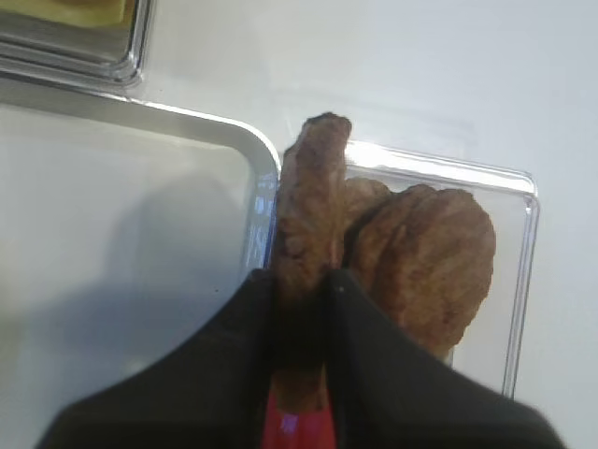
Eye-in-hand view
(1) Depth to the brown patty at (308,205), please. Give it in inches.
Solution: I'd say 4.4 inches.
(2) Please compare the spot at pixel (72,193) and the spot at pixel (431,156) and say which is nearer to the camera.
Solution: It looks like the spot at pixel (72,193) is nearer.
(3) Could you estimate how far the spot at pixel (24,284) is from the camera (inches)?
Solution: 9.1 inches or so.
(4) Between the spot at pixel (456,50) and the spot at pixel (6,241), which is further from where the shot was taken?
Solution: The more distant is the spot at pixel (456,50).
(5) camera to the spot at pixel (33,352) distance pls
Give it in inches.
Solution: The depth is 9.2 inches.
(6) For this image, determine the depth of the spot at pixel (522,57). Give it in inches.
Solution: Approximately 11.7 inches.
